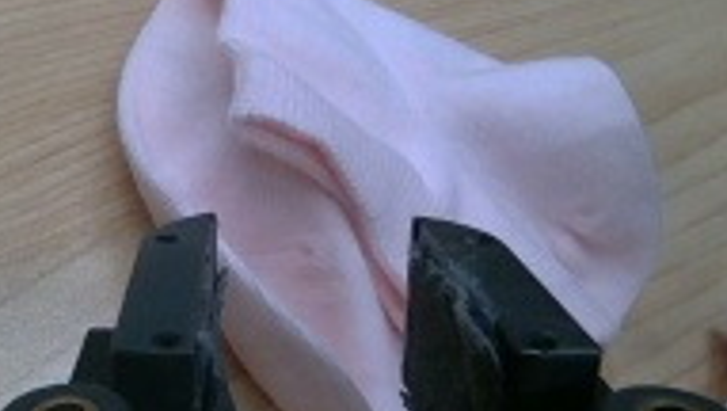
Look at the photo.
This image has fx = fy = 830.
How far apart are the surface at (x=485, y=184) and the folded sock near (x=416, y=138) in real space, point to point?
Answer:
around 15 mm
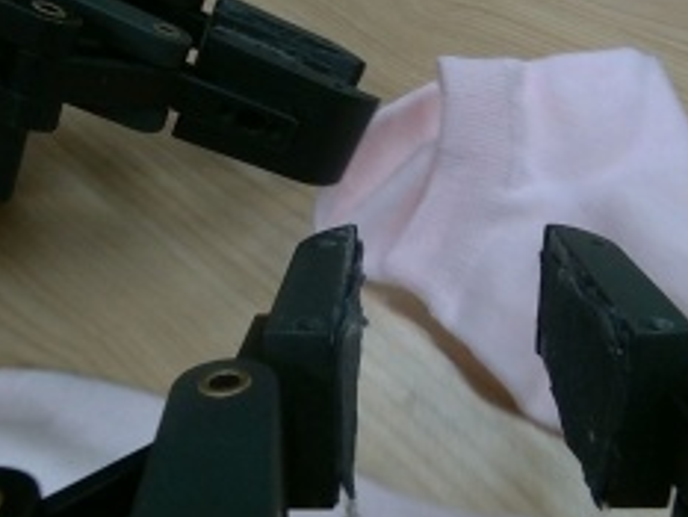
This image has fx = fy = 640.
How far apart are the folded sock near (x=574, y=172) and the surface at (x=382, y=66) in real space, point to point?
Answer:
around 77 mm
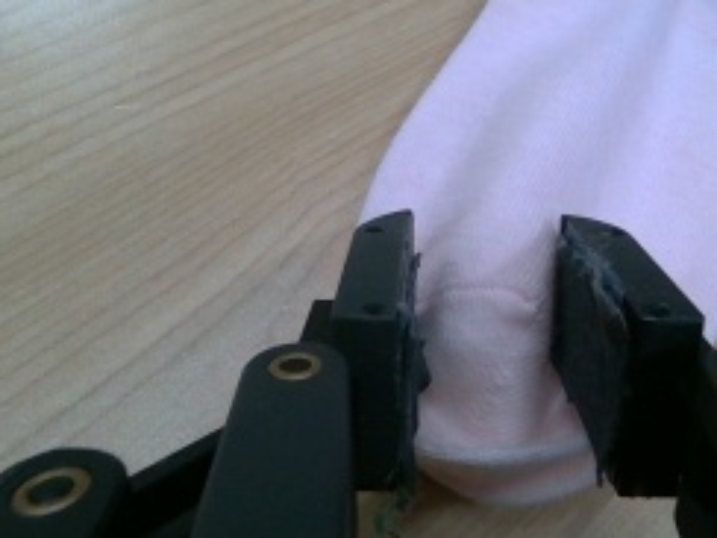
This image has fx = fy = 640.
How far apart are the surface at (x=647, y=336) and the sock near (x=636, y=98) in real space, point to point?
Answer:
around 82 mm
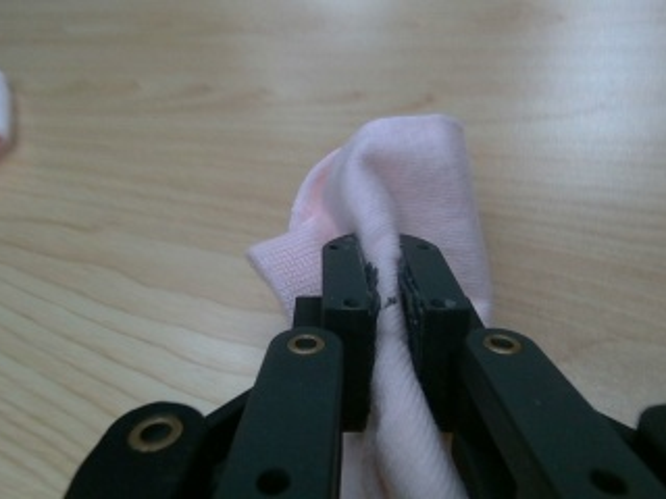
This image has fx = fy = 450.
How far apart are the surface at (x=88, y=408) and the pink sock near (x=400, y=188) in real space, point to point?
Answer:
around 118 mm
